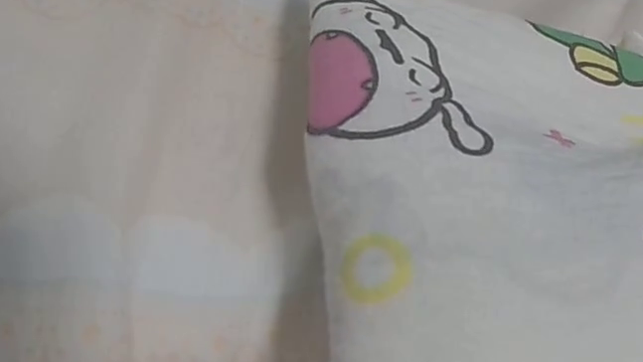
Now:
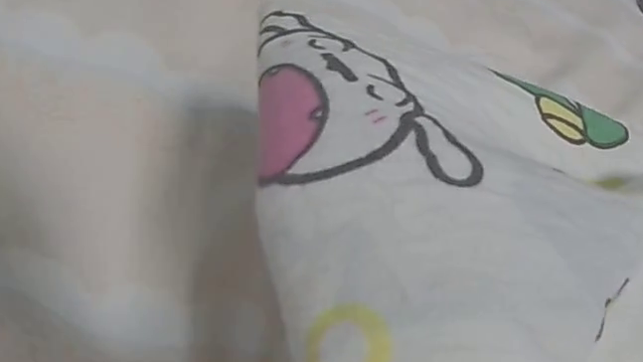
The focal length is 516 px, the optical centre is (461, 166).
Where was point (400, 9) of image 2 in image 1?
out of view
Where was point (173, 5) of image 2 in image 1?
out of view
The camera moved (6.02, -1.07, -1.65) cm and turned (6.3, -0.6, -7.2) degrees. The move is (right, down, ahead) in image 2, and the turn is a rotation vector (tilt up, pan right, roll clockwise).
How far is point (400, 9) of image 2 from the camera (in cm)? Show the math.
Match in image 1: out of view, so can't triangulate
Estimated depth ≈ 24.2 cm
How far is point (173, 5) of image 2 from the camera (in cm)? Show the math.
Match in image 1: out of view, so can't triangulate
Estimated depth ≈ 16.9 cm
